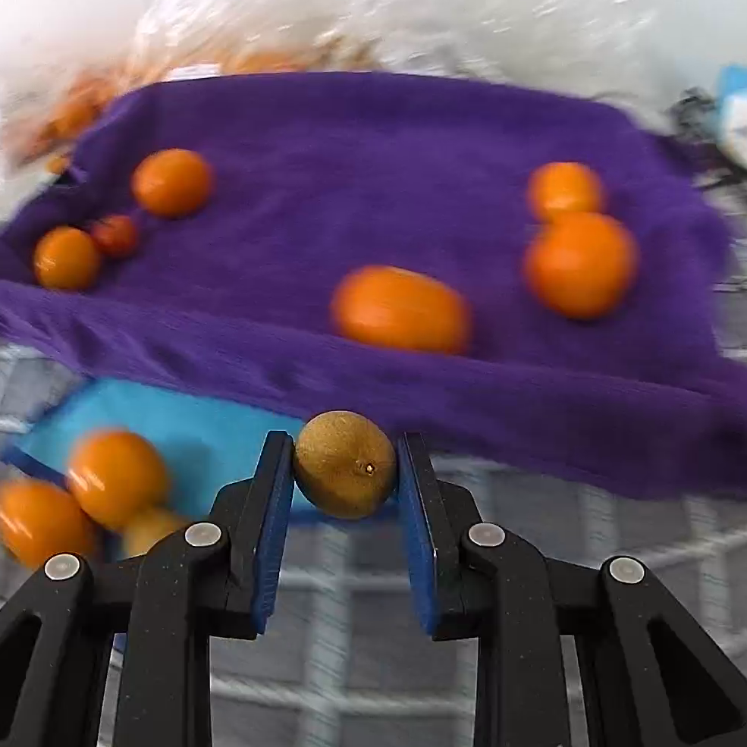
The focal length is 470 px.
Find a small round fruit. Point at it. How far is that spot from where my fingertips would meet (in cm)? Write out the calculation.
Where the fingertips would meet: pixel (348, 456), depth ≈ 12.9 cm
Small round fruit: pixel (345, 475), depth ≈ 10.2 cm
Ahead = object depth - fingertip depth = 10.2 - 12.9 = -2.7 cm
Right of the fingertips ≈ -0.1 cm
Down from the fingertips ≈ -0.3 cm
Total distance = √(ahead² + right² + down²) = √((-2.7)² + (-0.1)² + (-0.3)²) = 2.7 cm
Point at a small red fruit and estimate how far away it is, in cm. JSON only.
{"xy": [116, 235], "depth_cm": 20.6}
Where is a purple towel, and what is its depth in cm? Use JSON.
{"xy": [412, 176], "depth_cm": 23.8}
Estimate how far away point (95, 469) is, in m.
0.127
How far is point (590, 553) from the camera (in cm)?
12.0
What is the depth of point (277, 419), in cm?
16.1
